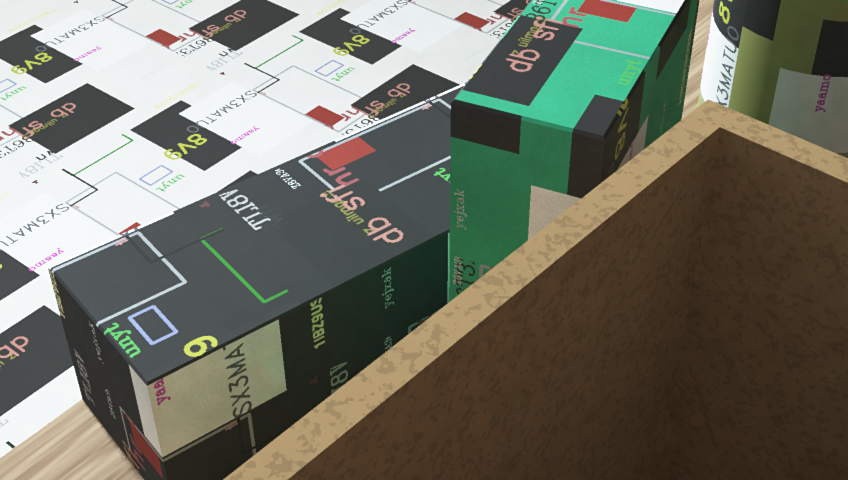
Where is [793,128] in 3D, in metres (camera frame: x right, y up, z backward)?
(0.131, 0.040, -0.448)

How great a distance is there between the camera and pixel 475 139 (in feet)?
1.074

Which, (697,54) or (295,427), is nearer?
(295,427)

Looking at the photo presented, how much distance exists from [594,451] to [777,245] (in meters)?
0.076

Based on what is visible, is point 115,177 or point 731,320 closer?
point 731,320

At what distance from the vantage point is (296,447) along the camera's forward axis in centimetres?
23.7

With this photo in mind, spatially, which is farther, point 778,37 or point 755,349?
point 778,37

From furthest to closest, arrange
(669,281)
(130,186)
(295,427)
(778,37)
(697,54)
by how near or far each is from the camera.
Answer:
(130,186) → (697,54) → (778,37) → (669,281) → (295,427)

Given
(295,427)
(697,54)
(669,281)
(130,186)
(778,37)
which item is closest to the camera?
(295,427)

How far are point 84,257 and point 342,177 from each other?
0.098 meters

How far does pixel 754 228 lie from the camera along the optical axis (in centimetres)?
32.5

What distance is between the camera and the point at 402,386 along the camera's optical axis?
0.249 meters

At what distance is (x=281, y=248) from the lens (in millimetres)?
439

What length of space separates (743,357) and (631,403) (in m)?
0.033

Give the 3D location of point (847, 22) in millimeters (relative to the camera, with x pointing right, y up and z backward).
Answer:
(140, 72, -418)

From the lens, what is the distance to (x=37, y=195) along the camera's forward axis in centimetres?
184.7

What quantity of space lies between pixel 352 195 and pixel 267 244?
1.56 inches

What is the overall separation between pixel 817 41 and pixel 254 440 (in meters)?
0.235

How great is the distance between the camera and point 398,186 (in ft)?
1.528

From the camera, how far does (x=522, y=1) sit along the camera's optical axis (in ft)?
7.456

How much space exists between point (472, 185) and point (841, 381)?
0.110m

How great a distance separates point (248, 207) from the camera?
457 mm

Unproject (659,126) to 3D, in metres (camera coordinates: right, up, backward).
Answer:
(0.070, 0.034, -0.374)
